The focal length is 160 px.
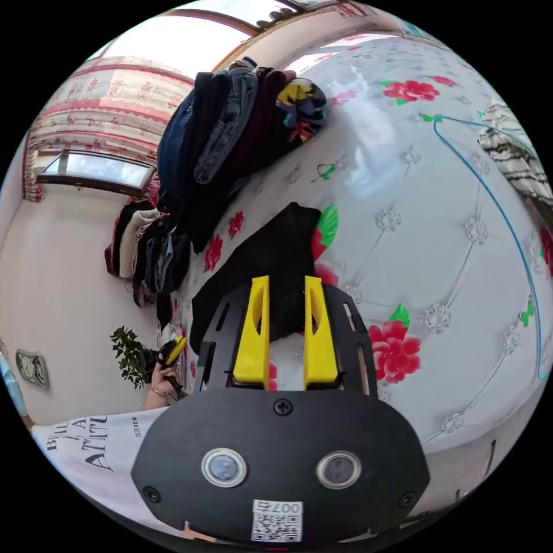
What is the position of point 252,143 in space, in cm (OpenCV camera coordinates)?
(-6.7, -36.6, 33.6)

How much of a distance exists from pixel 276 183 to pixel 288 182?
0.158 feet

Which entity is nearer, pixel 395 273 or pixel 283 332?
pixel 395 273

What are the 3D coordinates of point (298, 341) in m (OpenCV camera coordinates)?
(0.038, 0.110, 0.281)

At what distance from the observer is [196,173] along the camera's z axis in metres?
0.383

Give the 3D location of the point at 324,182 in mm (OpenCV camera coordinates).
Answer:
(95, -194, 279)

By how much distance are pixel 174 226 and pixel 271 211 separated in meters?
0.456

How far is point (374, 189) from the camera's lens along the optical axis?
0.685ft

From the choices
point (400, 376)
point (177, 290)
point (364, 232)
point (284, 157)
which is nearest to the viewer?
point (400, 376)

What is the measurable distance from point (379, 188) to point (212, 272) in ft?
1.912

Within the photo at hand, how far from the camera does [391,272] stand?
18.6 cm

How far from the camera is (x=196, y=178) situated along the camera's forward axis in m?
0.395

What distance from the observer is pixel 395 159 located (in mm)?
179

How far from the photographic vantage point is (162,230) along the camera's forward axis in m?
0.694

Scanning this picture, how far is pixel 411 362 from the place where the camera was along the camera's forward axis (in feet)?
0.485

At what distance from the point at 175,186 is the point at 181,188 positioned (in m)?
0.024

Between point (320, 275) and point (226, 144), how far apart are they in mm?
413

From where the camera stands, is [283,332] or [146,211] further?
[146,211]

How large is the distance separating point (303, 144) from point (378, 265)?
370mm

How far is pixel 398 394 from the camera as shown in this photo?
0.480 ft

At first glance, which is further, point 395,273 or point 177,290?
point 177,290

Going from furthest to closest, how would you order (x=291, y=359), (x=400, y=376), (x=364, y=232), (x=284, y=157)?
(x=284, y=157) > (x=291, y=359) > (x=364, y=232) > (x=400, y=376)

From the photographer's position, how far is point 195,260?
771 millimetres
